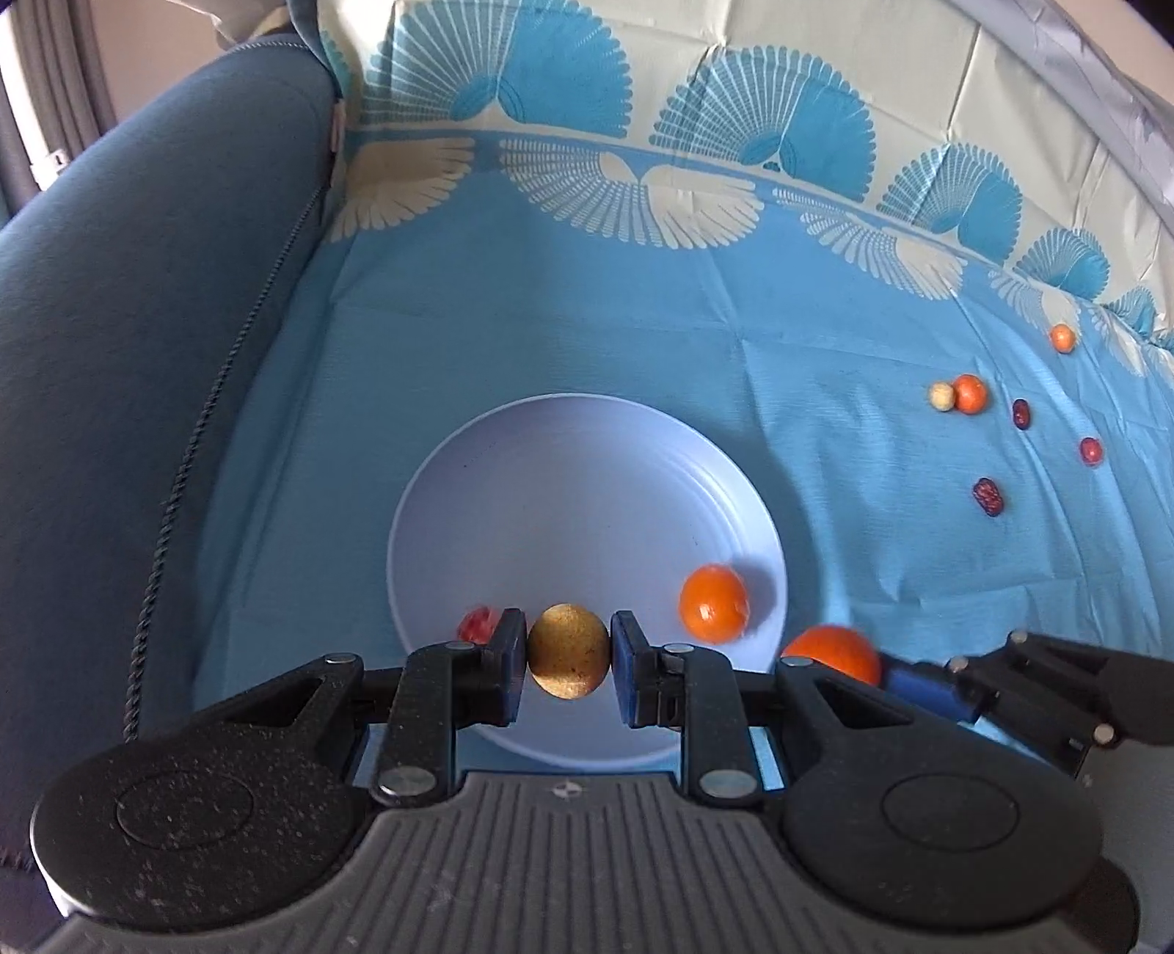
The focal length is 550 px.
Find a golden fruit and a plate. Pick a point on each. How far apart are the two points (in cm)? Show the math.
Golden fruit: at (569, 661), depth ≈ 13.0 cm
Plate: at (587, 456), depth ≈ 29.8 cm
Difference across the image ≈ 6.2 cm
Depth difference = 29.8 - 13.0 = 16.8 cm
Total distance = sqrt(difference across the image^2 + depth difference^2) = sqrt(6.2^2 + 16.8^2) = 17.9 cm
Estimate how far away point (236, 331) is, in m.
0.28
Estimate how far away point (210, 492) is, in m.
0.25
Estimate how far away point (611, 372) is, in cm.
35.0
